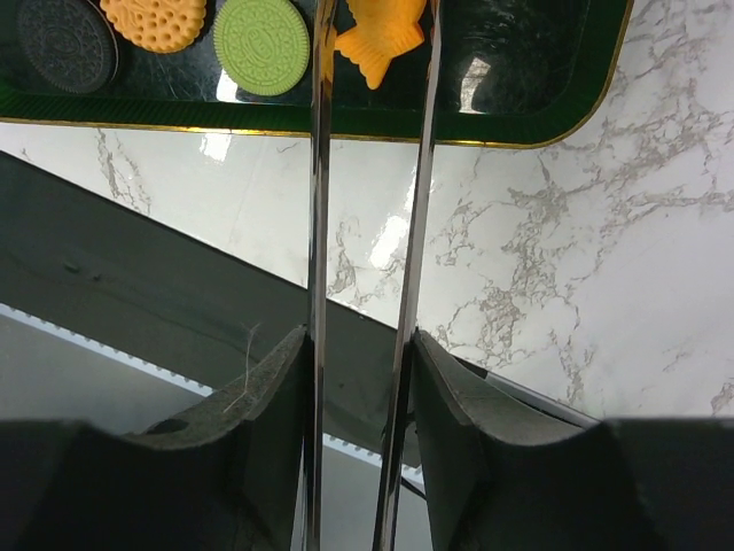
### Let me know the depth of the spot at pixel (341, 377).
Approximately 31.5 cm.

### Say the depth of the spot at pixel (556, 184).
Approximately 23.3 cm.

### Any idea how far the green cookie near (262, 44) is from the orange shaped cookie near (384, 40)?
Approximately 5.6 cm.

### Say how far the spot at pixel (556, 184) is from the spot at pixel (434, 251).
Approximately 7.4 cm.

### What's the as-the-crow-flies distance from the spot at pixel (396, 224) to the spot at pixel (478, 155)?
Approximately 5.8 cm.

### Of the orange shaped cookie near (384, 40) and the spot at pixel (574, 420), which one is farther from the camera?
The spot at pixel (574, 420).

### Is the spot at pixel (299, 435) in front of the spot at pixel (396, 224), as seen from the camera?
Yes.

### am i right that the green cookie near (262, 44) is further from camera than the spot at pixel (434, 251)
No.

